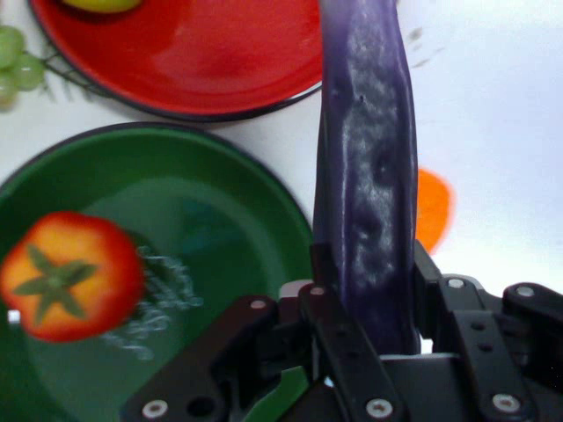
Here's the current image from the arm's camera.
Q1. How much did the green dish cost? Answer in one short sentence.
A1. The photo doesn't show what the dish cost, so I can't tell.

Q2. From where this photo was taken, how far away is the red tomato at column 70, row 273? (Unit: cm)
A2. about 28.2 centimetres

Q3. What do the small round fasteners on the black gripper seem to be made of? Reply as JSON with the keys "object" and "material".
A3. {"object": "gripper fasteners", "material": "metal"}

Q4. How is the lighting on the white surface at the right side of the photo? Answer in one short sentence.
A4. It is very bright there, so the surface looks washed out.

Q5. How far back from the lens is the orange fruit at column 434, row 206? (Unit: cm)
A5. about 28.9 centimetres

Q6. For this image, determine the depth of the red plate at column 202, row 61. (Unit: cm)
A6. about 34.5 centimetres

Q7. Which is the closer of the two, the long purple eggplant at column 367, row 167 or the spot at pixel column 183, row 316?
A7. the long purple eggplant at column 367, row 167

